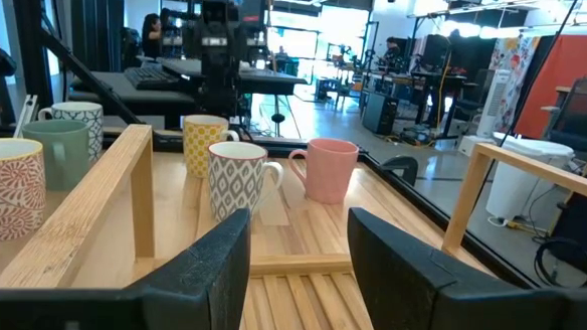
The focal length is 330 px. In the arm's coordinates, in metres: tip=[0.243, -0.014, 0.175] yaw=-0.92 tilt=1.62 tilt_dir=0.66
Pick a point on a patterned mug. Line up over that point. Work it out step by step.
Patterned mug: pixel (236, 180)
Going straight down, the gripper lands: below the picture
Error right in the picture ≈ -0.045 m
Error up in the picture ≈ 0.317 m
Picture right, in the arm's axes = (cos(yaw), sin(yaw)) = (cos(-0.92), sin(-0.92)) = (0.606, -0.796)
Picture up, in the arm's axes = (-sin(yaw), cos(yaw)) = (0.796, 0.606)
Move = error right * picture right + error up * picture up = -0.045 * (0.606, -0.796) + 0.317 * (0.796, 0.606) = (0.225, 0.228) m
Goal = tip + move = (0.243, -0.014) + (0.225, 0.228) = (0.468, 0.214) m
Distance to move = sqrt(0.225^2 + 0.228^2) = 0.320 m
Already lined up (within 0.02 m)? 0.320 >= 0.02, so no
